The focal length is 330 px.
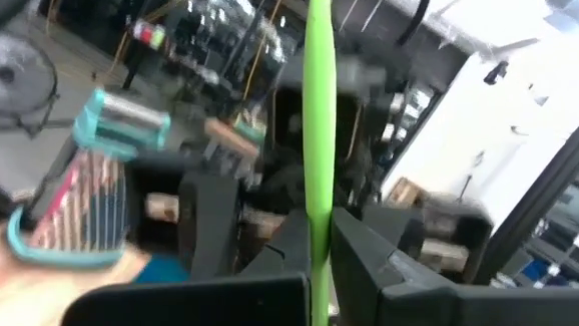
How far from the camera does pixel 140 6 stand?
442.5cm

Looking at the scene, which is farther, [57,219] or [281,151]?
[57,219]

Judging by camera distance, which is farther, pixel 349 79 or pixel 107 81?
pixel 107 81

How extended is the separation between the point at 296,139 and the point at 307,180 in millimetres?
81

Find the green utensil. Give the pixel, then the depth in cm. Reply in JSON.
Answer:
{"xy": [319, 134], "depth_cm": 9.1}

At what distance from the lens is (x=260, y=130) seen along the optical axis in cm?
221.6

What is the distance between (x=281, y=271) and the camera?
6.4cm

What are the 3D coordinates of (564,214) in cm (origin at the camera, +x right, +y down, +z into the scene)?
(362.1, 67.1, 411.2)

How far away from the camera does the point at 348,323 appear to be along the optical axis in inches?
3.18

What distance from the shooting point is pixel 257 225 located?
170mm

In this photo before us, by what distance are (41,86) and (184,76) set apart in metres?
2.30

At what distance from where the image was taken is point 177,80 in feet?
14.75

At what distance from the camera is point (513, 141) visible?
4.16 metres

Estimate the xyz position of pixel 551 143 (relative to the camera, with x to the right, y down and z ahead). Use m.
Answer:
(3.333, -0.243, 3.992)

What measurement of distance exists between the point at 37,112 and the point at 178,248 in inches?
118.41

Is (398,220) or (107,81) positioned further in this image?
(107,81)

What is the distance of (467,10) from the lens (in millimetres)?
3647

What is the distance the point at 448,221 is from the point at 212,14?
4838 millimetres
